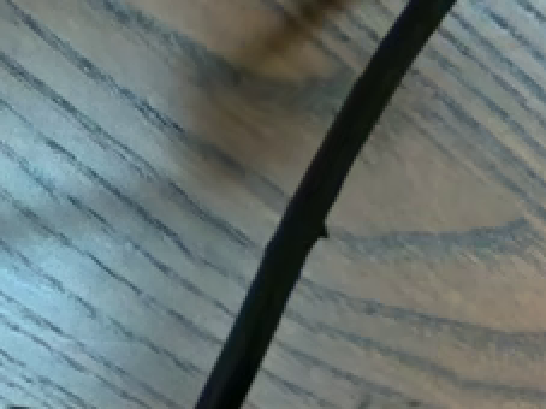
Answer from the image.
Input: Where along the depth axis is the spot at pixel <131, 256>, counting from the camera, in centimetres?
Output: Somewhere near 13.4 centimetres.
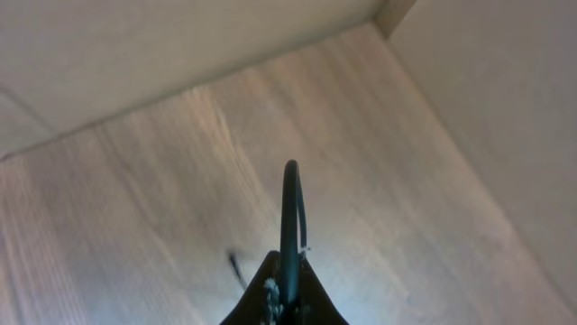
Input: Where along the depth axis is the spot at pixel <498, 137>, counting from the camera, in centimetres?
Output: Somewhere near 49.7 centimetres.
